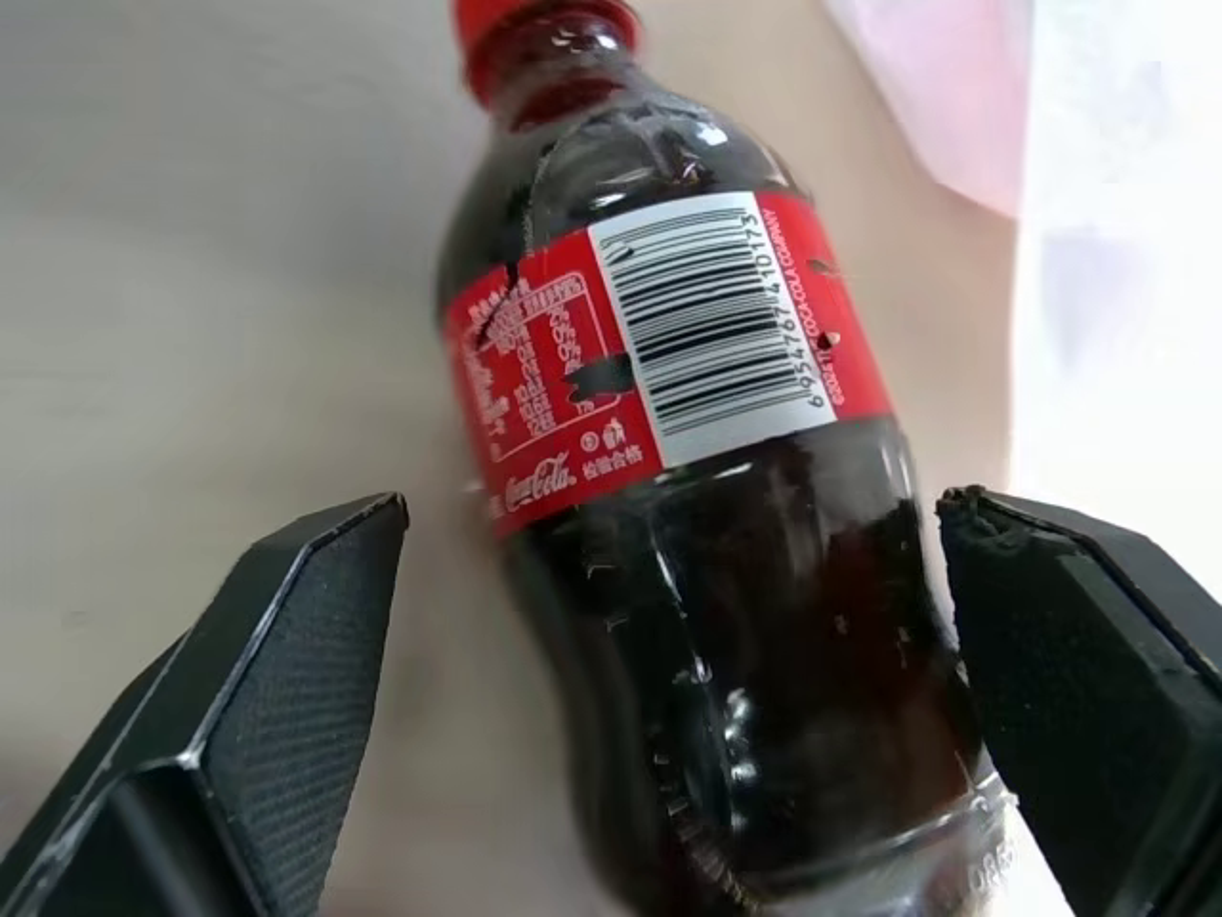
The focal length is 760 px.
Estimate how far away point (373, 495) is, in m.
0.099
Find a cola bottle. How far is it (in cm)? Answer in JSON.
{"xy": [690, 440], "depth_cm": 8.3}
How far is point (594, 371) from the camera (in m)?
0.086
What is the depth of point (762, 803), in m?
0.077
